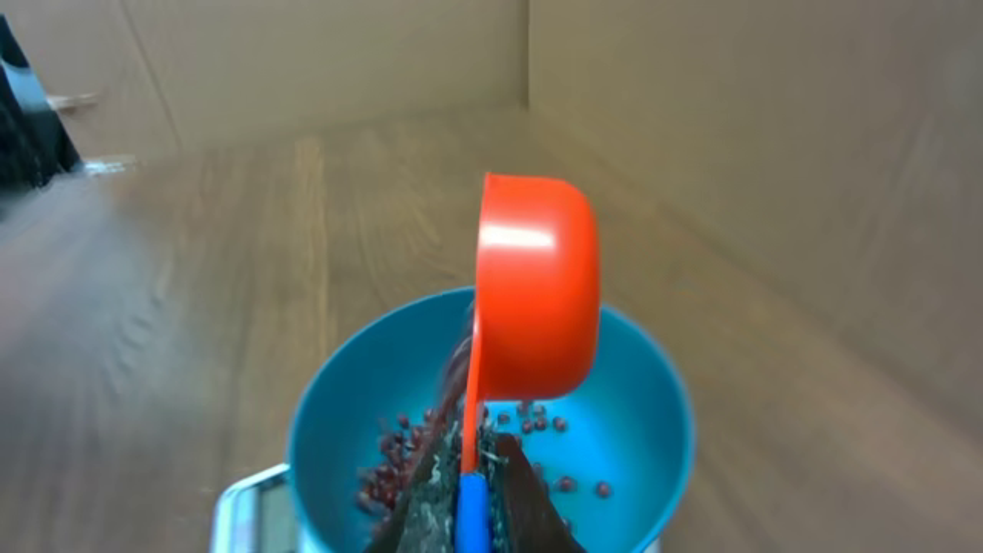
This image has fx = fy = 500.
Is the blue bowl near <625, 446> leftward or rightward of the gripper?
It's right for the blue bowl near <625, 446>.

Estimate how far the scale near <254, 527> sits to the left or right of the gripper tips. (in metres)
It comes to 0.126 metres left.

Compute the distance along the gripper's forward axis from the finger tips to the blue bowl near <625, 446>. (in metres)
Approximately 0.120 metres.

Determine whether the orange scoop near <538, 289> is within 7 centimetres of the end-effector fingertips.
yes

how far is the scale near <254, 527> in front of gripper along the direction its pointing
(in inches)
Roughly 4.4 inches ahead of the tips.

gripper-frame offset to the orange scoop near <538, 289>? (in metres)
Shift 0.010 metres right, 0.028 metres up and 0.014 metres forward.

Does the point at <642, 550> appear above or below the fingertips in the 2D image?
In the 2D image, the point at <642, 550> is below the fingertips.

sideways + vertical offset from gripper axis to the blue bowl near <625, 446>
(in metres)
To center the blue bowl near <625, 446> on the tool axis, the gripper moves 0.069 metres right and 0.111 metres down.

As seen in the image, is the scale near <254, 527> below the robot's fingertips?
Yes.

